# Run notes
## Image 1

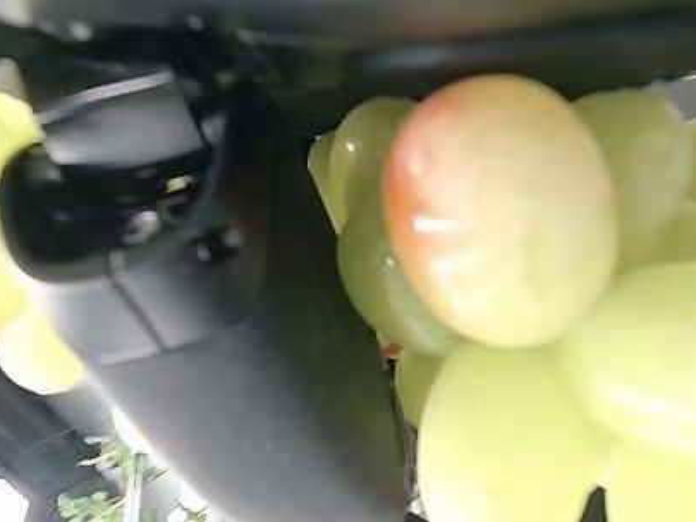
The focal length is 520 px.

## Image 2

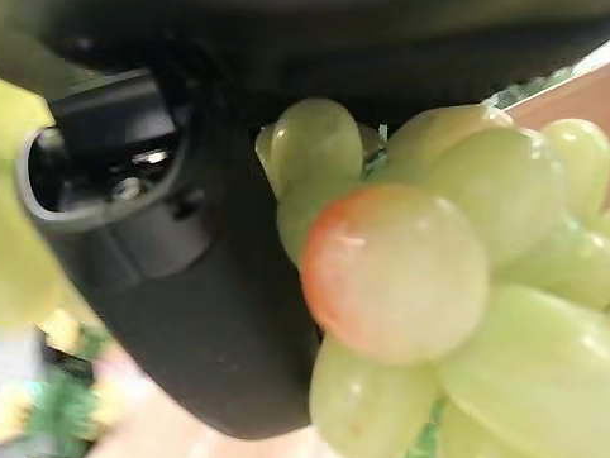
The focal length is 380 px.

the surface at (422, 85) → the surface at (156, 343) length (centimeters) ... 6.3
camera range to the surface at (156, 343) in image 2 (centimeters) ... 6.4
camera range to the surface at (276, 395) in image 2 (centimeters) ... 7.7
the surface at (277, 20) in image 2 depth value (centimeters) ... 4.9
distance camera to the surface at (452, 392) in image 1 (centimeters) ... 6.5
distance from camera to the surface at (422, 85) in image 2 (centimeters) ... 6.4
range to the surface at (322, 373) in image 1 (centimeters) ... 6.6
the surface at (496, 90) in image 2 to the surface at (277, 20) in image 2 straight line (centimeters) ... 4.1
